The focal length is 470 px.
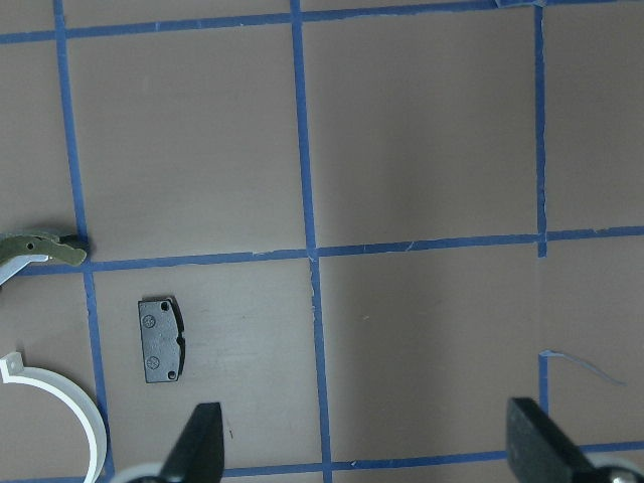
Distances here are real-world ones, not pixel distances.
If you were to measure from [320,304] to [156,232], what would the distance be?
7.45 inches

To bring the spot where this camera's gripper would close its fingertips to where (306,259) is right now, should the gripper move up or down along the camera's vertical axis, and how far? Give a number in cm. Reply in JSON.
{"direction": "up", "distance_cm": 4.1}

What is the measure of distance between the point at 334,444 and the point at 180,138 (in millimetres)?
369

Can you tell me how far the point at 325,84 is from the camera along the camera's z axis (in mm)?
478

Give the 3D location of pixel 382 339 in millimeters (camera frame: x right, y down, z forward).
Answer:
(63, 104, 504)

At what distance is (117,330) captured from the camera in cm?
50.2

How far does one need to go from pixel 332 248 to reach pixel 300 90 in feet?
0.546

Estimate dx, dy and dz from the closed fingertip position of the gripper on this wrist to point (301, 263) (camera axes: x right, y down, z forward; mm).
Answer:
(-37, -36, 336)

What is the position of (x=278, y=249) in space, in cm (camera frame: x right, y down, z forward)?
(-4.9, 0.6, 49.4)

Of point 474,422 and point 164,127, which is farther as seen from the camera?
point 474,422

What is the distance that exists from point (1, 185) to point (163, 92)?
7.79 inches

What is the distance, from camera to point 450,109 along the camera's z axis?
18.91 inches

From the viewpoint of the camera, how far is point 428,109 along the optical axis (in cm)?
48.0

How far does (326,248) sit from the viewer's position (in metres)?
0.494

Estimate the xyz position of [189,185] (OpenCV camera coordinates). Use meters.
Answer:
(-0.141, -0.060, 0.488)

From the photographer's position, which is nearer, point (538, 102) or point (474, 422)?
point (538, 102)

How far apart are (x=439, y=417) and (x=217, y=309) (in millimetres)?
269

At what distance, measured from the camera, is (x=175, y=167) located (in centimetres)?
48.6

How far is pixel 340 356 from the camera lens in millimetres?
506

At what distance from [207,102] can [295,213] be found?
14.5 cm

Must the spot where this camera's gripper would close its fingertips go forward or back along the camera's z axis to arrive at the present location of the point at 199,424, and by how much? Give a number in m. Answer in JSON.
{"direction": "back", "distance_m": 0.030}

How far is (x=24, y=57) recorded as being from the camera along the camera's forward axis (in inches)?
18.65

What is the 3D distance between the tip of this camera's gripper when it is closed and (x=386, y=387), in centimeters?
36.7

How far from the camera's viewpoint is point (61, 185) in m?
0.487
